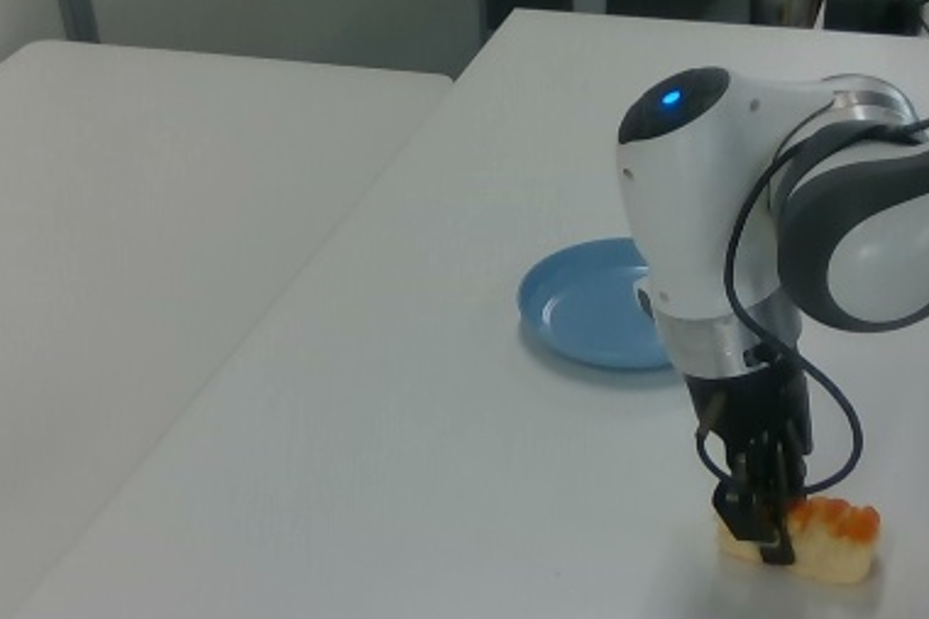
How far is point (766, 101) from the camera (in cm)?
84.8
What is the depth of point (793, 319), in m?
0.925
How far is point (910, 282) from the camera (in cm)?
78.0
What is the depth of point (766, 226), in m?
0.883
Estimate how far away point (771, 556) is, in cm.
103.0
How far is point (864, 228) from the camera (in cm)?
77.1
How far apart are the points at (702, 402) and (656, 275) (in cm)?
10.0
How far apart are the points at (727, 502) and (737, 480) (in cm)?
1.7
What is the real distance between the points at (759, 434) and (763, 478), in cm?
4.2
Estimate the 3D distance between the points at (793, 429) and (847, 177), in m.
0.258
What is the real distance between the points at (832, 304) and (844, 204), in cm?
5.5
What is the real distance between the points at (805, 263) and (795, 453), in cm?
25.7
